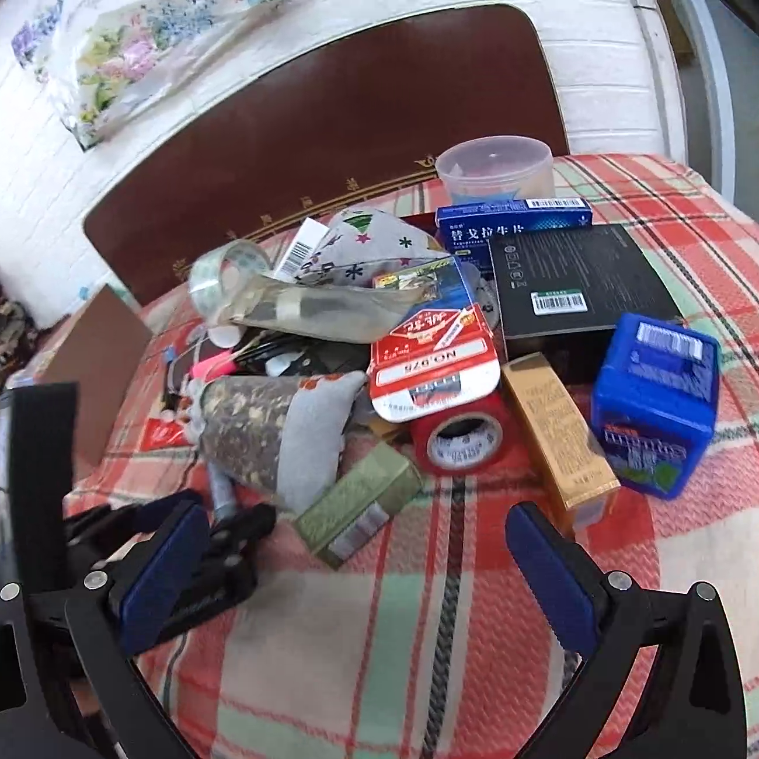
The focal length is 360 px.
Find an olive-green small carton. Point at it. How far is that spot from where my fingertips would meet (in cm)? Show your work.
Where the fingertips would meet: at (360, 498), depth ≈ 12.9 cm
Olive-green small carton: at (360, 508), depth ≈ 15.2 cm
Ahead = object depth - fingertip depth = 15.2 - 12.9 = 2.3 cm
Right of the fingertips ≈ 0.0 cm
Down from the fingertips ≈ 1.1 cm
Distance = √(ahead² + right² + down²) = √(2.3² + 0.0² + 1.1²) = 2.5 cm
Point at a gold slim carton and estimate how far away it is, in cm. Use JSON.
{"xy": [559, 432], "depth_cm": 12.9}
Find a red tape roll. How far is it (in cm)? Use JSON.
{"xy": [459, 438], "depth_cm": 16.7}
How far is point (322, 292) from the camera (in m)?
0.202
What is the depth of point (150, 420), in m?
0.331
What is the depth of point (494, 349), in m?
0.141
